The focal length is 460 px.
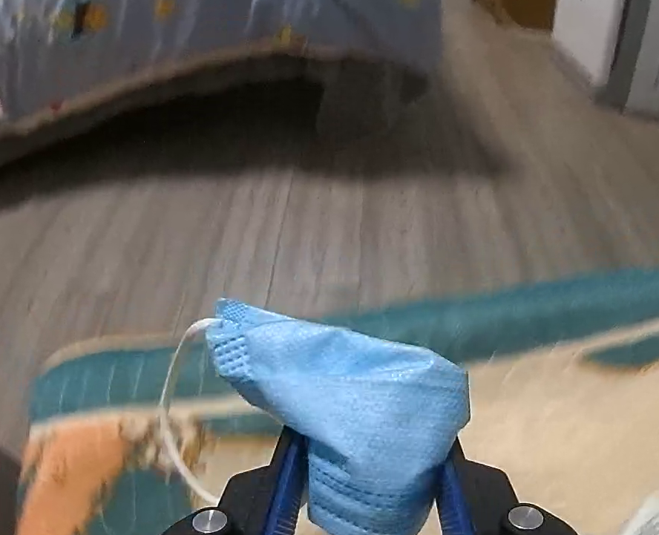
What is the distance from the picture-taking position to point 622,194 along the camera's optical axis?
27.30 inches

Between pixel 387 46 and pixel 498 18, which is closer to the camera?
pixel 387 46

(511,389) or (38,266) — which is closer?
(511,389)

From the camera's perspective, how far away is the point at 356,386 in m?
0.099

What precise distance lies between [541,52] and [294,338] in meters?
1.481

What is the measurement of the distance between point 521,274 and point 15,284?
818mm

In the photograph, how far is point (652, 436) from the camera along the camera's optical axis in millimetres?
180

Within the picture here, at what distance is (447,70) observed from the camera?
3.554 feet

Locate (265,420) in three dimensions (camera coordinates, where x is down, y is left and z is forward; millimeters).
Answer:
(72, 32, 208)

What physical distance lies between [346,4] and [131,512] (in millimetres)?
683

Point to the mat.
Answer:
(593, 403)

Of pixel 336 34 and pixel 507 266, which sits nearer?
pixel 507 266

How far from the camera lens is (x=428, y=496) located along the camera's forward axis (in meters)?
0.092

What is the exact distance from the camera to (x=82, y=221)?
2.490 ft

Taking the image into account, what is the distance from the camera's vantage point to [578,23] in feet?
3.205

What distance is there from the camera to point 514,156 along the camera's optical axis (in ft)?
2.555

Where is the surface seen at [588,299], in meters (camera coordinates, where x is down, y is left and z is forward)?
(0.015, -0.146, 0.229)

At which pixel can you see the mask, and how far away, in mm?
(352, 407), 96 mm
